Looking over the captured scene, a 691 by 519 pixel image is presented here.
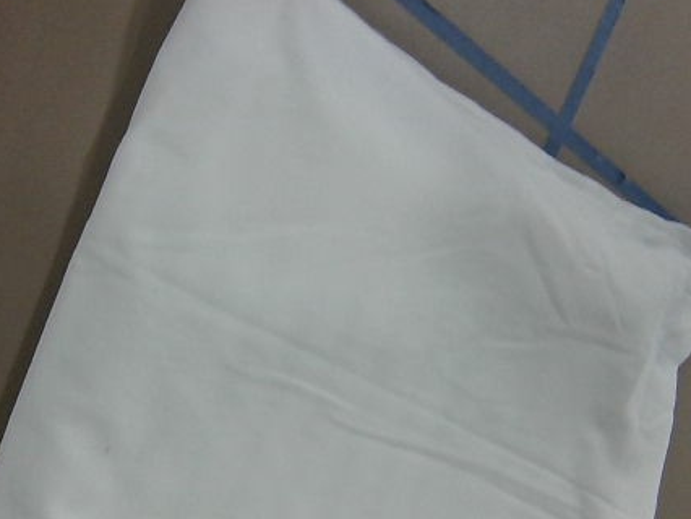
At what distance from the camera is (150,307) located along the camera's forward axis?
29.8cm

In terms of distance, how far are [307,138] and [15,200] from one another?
0.123m

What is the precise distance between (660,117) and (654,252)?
74 millimetres

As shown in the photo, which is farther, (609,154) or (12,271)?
(609,154)

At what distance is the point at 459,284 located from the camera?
0.373 meters

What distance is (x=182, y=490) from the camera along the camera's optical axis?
1.004 feet

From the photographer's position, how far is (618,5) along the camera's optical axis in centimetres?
41.6

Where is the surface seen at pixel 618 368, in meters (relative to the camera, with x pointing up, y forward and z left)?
(-0.060, 0.422, -0.148)

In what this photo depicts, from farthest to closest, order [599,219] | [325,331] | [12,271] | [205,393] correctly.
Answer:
[599,219], [325,331], [205,393], [12,271]

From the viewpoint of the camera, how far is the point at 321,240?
335mm

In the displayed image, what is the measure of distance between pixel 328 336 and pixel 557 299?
13.3 cm

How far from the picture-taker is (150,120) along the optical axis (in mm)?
296

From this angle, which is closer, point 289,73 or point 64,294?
point 64,294

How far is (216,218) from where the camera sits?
12.25 inches

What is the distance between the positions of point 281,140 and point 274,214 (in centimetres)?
3.1

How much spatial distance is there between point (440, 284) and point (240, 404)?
11.4 centimetres

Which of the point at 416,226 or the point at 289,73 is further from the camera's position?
the point at 416,226

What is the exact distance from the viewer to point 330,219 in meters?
0.336

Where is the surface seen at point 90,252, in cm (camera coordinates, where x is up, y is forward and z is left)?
(0.3, 28.6, 9.9)

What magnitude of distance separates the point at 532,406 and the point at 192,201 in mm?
209

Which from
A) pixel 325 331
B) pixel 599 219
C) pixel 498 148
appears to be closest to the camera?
pixel 325 331

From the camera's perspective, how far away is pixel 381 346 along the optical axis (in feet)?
1.160

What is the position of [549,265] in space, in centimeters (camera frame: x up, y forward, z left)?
(-0.3, 39.8, -10.4)
